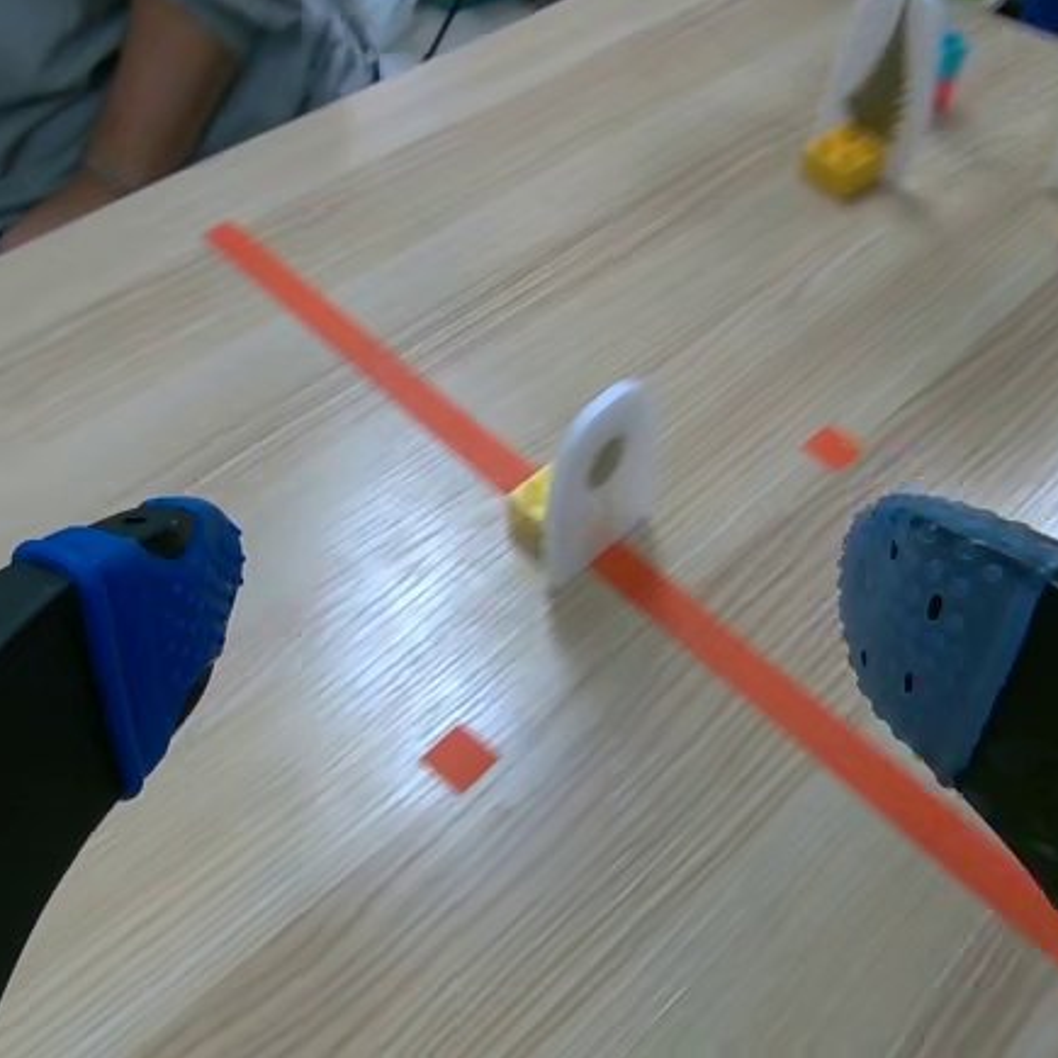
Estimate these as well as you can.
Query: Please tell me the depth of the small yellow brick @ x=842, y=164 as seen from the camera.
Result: 52.7 cm
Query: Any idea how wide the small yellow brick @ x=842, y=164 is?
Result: 4.3 cm
